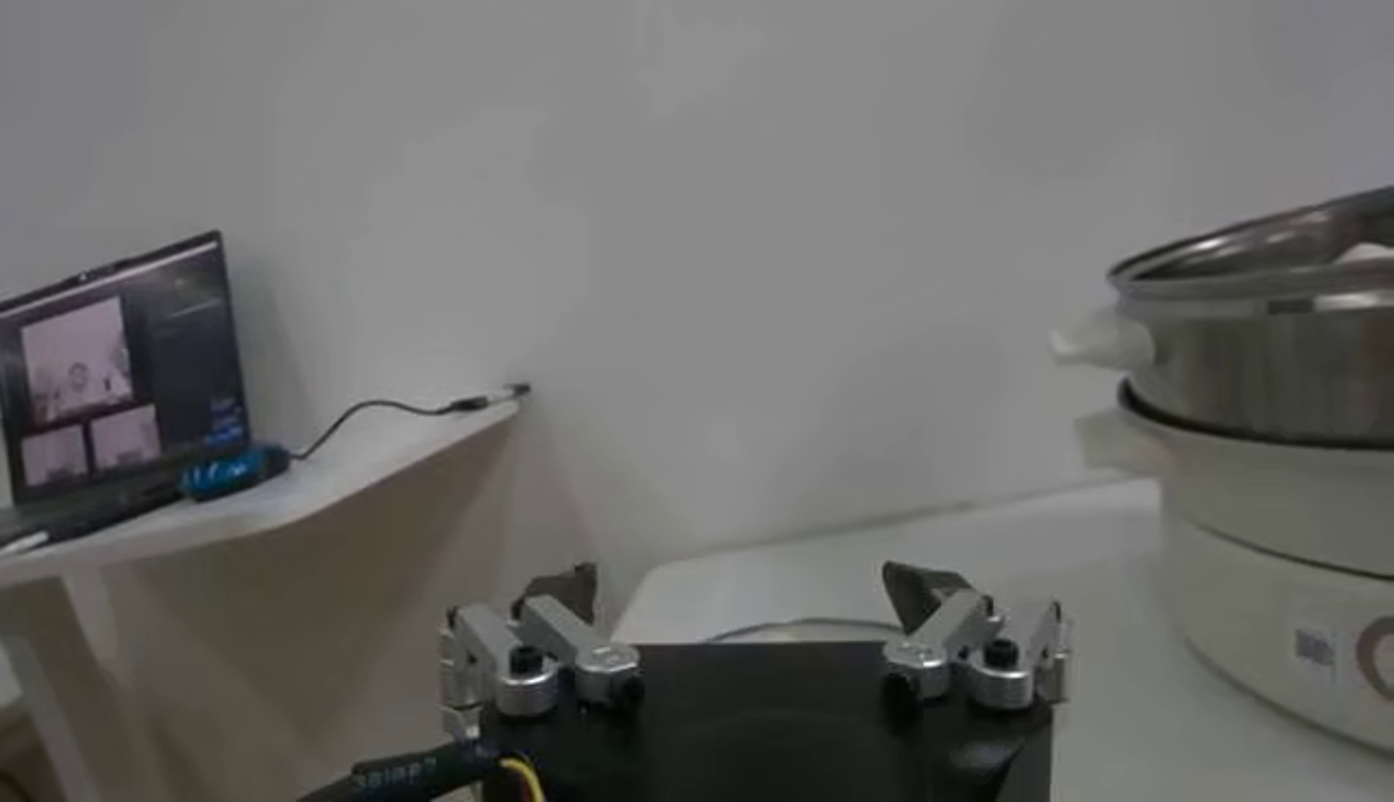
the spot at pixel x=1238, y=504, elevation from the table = 0.116 m
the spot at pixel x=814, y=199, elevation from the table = 0.318 m
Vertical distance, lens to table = 0.276 m
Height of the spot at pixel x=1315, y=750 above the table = 0.000 m
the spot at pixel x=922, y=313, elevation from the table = 0.192 m
